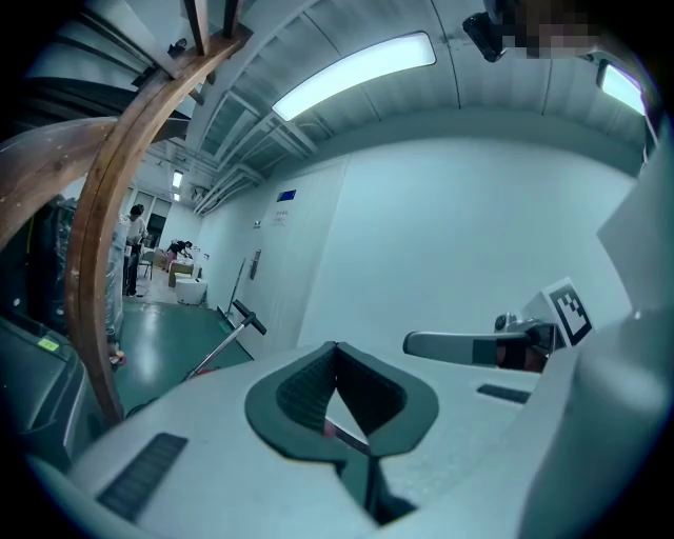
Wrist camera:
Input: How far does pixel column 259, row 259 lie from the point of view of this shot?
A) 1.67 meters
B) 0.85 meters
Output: A
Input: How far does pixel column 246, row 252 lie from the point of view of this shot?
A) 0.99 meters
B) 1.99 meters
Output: B
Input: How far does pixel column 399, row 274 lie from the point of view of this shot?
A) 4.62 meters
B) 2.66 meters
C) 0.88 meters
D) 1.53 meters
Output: C
